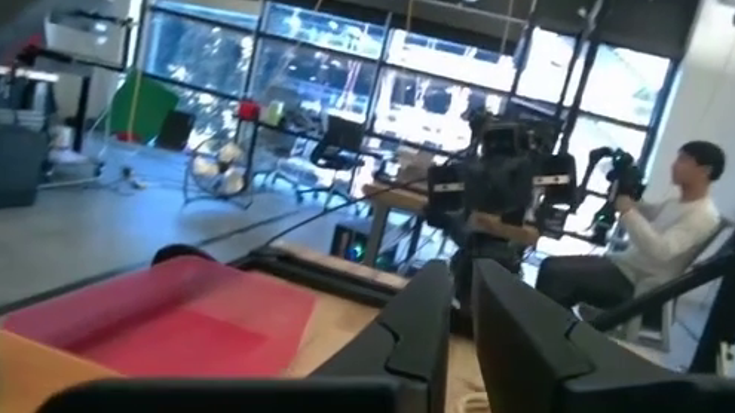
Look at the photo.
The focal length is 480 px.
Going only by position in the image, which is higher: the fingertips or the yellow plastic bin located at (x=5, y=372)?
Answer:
The fingertips
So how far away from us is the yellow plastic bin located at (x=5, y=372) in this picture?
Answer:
Approximately 368 millimetres
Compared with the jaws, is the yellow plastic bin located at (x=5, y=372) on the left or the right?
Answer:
Left
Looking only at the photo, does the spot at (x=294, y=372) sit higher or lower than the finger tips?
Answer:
Lower
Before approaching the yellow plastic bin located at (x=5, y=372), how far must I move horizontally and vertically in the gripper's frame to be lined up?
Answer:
Left: 331 millimetres, down: 195 millimetres
